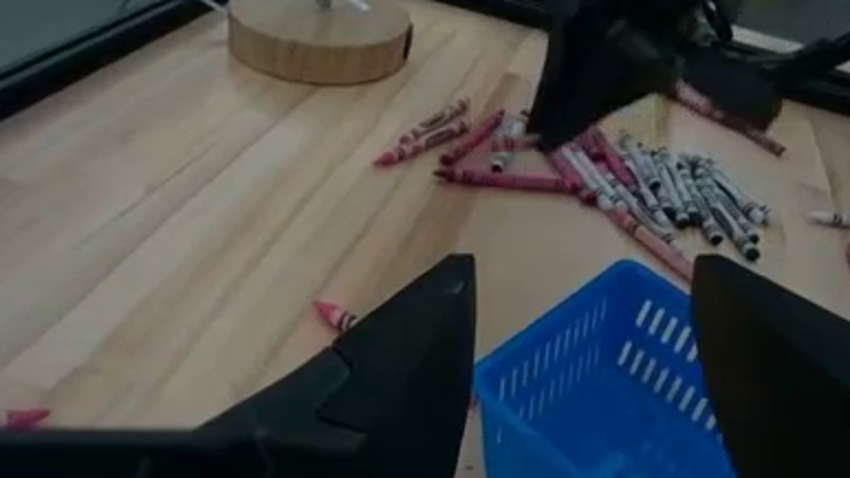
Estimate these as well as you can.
Input: how much distance between gripper fingers and the blue basket at (602, 437)
Answer in a sentence.
Output: Right now, the blue basket at (602, 437) is 22.7 centimetres from the gripper tips.
Input: How should I move — left/right, up/down — so the gripper aims at the pink crayon at (333, 313)? Answer in a sentence.
Output: Pointing the fingers straight at the pink crayon at (333, 313) calls for a shift of 10.5 centimetres left and 12.6 centimetres down.
Input: Distance the end effector must still advance to draw level with the pink crayon at (333, 313)? Answer in a sentence.
Output: In the gripper's forward direction, the gap from the tips to the pink crayon at (333, 313) measures 19.8 centimetres.
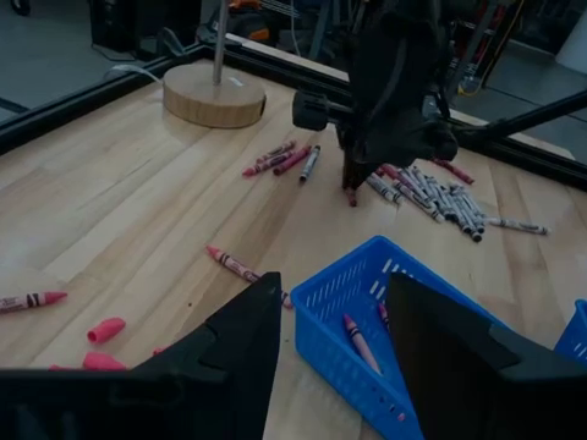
Input: how much distance between gripper fingers and the blue basket at (345, 289)
Answer in a sentence.
Output: Right now, the blue basket at (345, 289) is 21.0 centimetres from the gripper tips.
